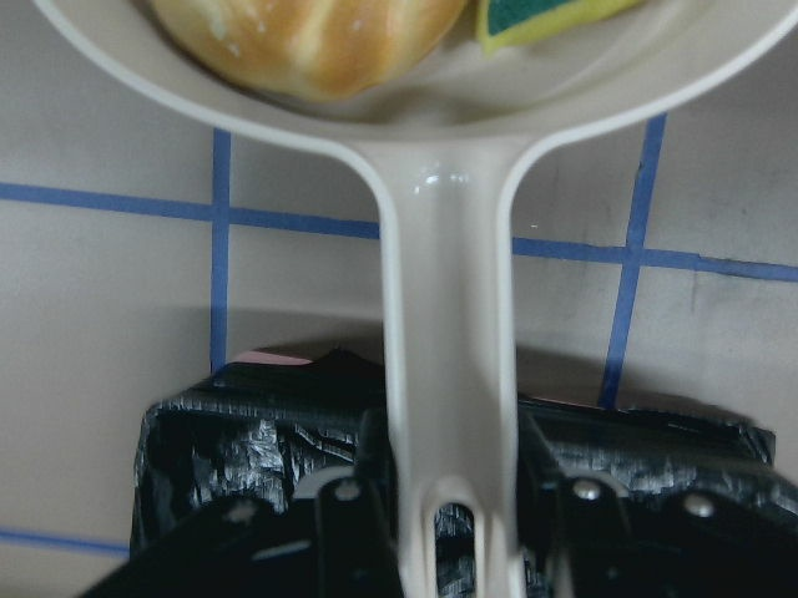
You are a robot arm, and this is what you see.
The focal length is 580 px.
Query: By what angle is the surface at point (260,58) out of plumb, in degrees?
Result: 61 deg
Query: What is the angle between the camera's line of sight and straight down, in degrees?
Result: 14 deg
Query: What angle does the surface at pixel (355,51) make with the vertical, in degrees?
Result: 64 deg
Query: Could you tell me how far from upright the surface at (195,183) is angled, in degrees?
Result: 90 deg
